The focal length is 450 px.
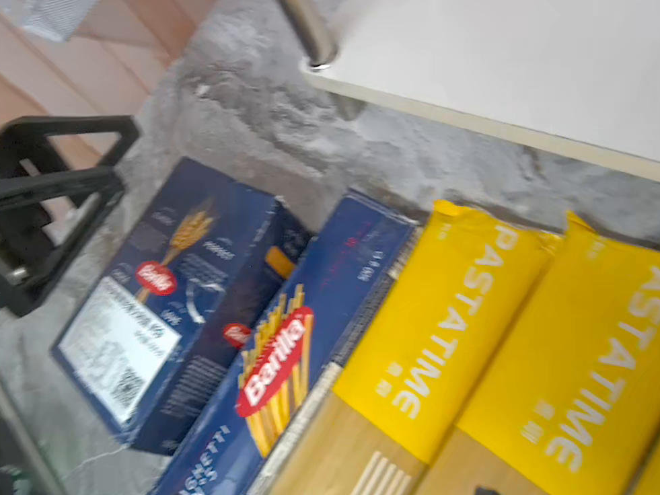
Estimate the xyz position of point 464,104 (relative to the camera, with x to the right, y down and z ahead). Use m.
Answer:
(0.091, -0.090, 0.311)

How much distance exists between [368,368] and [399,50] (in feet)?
0.761

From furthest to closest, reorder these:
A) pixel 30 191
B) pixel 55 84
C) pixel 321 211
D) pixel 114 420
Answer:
pixel 55 84 → pixel 321 211 → pixel 114 420 → pixel 30 191

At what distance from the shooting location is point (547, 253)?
287 millimetres

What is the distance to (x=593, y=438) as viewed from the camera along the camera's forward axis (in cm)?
23.2

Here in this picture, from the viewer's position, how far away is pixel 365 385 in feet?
0.961

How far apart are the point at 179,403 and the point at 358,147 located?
25.9 centimetres

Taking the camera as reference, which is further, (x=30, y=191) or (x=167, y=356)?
(x=167, y=356)

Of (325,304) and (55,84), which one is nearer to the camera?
(325,304)

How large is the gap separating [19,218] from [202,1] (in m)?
0.567

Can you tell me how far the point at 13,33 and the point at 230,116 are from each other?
0.940 ft

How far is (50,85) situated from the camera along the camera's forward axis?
1.981 ft

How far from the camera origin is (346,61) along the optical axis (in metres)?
0.386

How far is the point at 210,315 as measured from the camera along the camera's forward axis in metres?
0.319

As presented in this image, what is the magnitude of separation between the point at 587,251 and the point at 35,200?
0.312m

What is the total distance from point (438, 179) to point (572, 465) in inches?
8.54

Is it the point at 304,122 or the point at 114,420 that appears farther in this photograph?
the point at 304,122

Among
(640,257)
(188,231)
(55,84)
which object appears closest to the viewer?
(640,257)

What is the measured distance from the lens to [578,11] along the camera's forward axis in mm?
301

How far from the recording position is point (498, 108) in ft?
0.974

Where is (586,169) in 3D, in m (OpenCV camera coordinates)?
(0.182, -0.052, 0.323)

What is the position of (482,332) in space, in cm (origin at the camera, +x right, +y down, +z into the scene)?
(9.3, 4.9, 27.5)

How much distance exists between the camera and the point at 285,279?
361 millimetres
